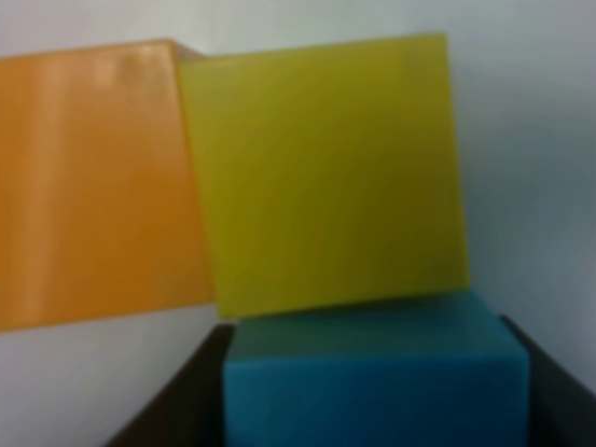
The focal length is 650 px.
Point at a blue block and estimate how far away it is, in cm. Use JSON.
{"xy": [375, 387], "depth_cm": 8.9}
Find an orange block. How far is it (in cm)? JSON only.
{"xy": [91, 190], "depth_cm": 9.8}
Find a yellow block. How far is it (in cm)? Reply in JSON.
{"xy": [327, 173], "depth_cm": 9.5}
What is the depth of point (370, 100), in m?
0.094
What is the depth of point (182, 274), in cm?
10.0
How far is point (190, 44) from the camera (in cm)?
12.9
